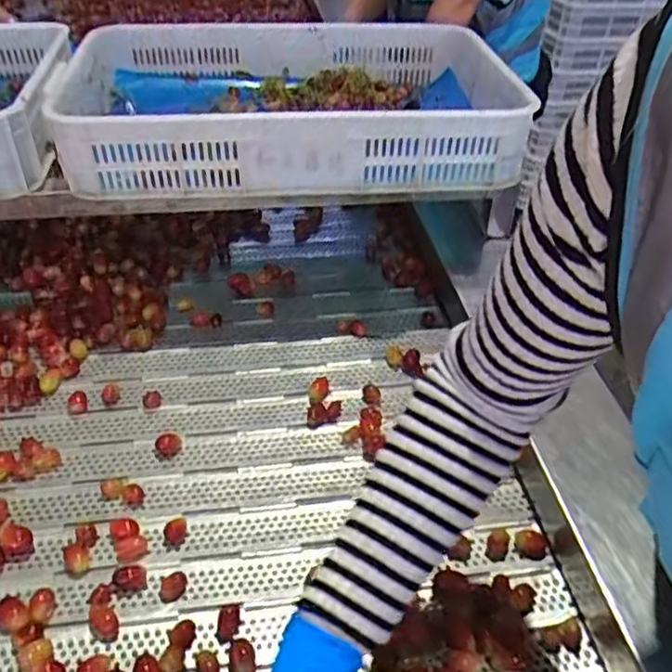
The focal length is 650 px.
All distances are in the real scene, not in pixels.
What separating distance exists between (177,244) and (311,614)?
0.74 m

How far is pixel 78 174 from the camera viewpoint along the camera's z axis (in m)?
0.82

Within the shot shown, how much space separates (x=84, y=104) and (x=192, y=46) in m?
0.19

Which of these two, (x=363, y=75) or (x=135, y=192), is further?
(x=363, y=75)

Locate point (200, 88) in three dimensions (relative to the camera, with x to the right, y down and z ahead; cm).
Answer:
(-23.0, -41.8, 110.4)

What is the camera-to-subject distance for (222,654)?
547mm

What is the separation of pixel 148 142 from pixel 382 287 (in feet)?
1.27

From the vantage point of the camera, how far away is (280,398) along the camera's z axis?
0.79m

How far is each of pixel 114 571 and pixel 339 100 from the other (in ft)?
2.50

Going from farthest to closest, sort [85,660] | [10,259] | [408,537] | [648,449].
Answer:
[10,259]
[85,660]
[408,537]
[648,449]

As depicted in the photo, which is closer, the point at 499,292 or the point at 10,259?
the point at 499,292

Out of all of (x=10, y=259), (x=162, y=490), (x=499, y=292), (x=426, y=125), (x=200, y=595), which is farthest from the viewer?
(x=10, y=259)

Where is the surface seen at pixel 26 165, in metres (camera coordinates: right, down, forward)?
(-0.376, -0.207, 0.794)

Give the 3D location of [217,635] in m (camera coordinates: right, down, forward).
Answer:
(-0.101, 0.256, 0.559)

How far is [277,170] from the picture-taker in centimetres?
79.3

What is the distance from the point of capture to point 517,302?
377mm

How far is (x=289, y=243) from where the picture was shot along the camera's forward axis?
1116 millimetres

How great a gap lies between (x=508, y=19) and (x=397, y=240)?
1.604ft

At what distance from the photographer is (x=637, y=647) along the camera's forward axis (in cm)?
51.1

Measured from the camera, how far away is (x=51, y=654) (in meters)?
0.53

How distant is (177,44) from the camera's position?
3.349ft

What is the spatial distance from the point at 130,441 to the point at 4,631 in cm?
22.7

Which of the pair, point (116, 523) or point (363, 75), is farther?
point (363, 75)
